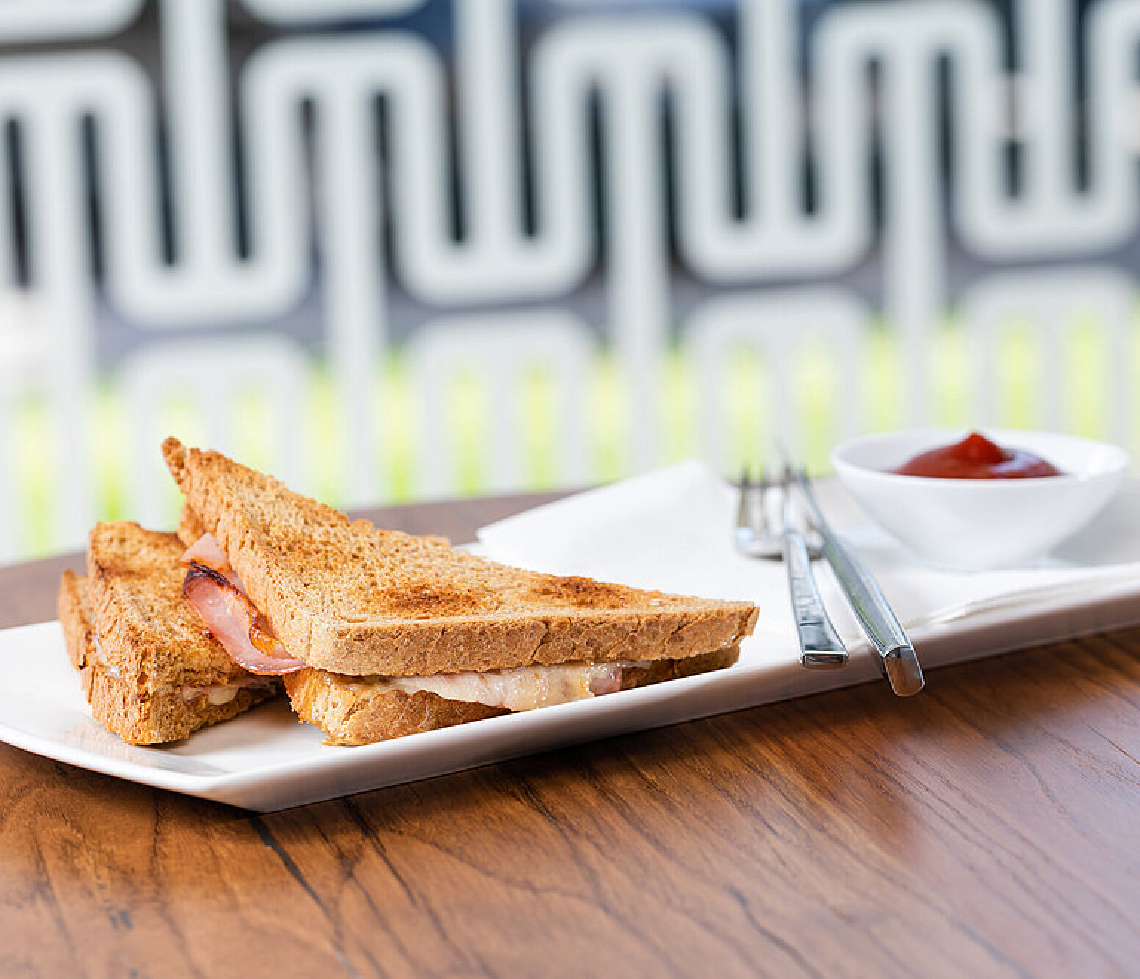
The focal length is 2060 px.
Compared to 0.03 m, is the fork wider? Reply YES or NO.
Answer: NO
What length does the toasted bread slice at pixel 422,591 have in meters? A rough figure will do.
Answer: Measured end to end, the toasted bread slice at pixel 422,591 is approximately 0.15 m.
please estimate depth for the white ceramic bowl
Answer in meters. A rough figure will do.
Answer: The distance from the camera to the white ceramic bowl is 0.64 m.
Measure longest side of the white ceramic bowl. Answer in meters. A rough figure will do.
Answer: In the real world, the longest dimension of the white ceramic bowl is about 0.08 m.
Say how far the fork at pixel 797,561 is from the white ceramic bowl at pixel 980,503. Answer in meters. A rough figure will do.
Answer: From the fork at pixel 797,561 to the white ceramic bowl at pixel 980,503 it is 0.06 m.
